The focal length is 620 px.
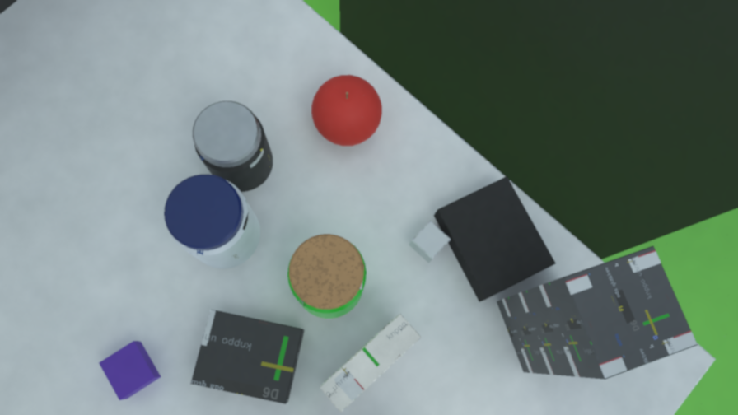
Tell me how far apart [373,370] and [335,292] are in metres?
0.08

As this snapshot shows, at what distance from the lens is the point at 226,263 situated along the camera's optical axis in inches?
23.31

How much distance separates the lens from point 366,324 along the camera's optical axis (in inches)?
24.40

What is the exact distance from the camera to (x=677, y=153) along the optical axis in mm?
948

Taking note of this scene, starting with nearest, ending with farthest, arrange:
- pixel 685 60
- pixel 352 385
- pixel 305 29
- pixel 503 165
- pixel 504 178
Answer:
pixel 352 385 → pixel 504 178 → pixel 305 29 → pixel 685 60 → pixel 503 165

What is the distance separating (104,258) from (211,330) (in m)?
0.14

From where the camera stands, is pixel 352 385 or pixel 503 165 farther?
pixel 503 165

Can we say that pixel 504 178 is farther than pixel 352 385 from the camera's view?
Yes

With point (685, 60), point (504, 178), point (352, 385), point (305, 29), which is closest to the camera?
point (352, 385)

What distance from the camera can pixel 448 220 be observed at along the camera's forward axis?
2.026ft

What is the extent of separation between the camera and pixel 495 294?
0.60 metres

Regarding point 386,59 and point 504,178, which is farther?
point 386,59

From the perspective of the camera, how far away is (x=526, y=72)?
3.537 feet

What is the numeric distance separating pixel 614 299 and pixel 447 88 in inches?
38.16

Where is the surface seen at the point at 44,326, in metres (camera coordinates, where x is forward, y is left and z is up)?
(0.607, 0.316, -0.116)

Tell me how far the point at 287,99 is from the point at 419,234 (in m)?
0.21

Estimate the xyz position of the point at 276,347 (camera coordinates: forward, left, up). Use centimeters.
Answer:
(58.1, 8.6, -13.0)

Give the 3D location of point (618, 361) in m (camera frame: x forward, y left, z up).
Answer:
(0.424, -0.170, -0.105)

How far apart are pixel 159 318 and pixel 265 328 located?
0.371 ft

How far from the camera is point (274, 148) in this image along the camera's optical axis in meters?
0.66

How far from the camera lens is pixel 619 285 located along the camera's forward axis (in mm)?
437

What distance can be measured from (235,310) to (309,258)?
13.8 centimetres

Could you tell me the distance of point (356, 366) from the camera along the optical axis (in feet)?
1.78
